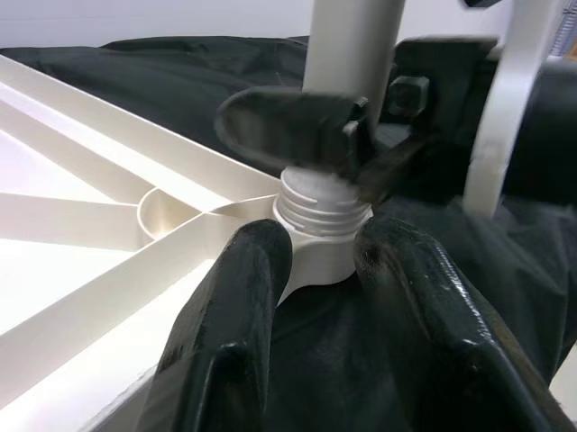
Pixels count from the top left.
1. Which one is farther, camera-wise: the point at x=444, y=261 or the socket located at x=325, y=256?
the socket located at x=325, y=256
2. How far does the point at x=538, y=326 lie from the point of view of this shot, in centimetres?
18.1 centimetres
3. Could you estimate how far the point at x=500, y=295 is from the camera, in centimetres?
19.5 centimetres
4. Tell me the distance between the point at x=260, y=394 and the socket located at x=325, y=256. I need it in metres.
0.100 metres
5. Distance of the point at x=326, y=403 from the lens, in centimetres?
13.0 centimetres
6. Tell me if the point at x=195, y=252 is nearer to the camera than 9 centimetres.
no
